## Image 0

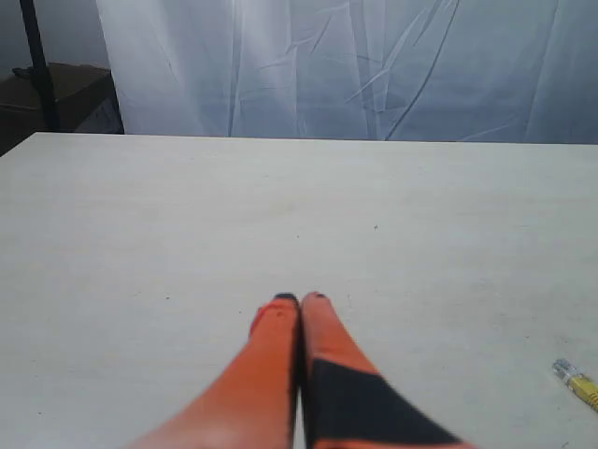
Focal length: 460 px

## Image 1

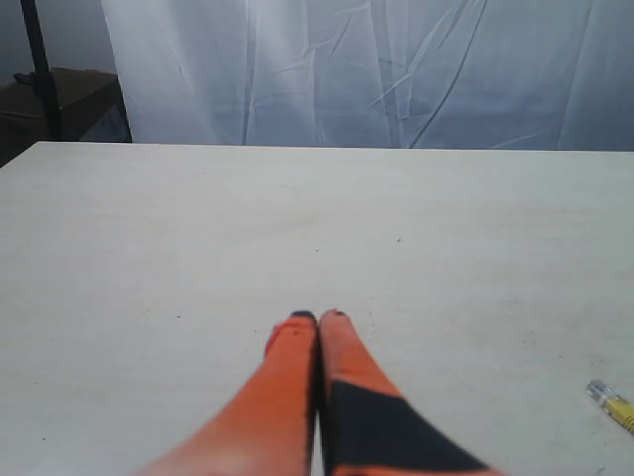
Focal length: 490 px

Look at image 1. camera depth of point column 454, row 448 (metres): 0.067
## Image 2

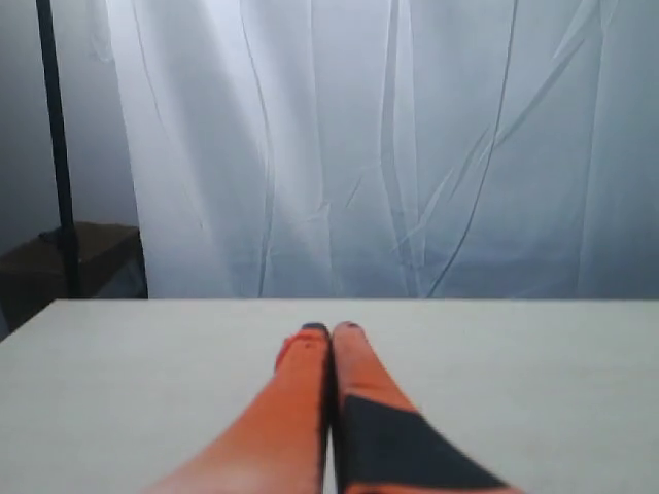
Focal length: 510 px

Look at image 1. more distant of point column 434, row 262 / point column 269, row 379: point column 434, row 262
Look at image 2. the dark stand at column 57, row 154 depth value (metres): 0.787
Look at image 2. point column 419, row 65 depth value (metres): 0.751
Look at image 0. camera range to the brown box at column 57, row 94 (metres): 0.853
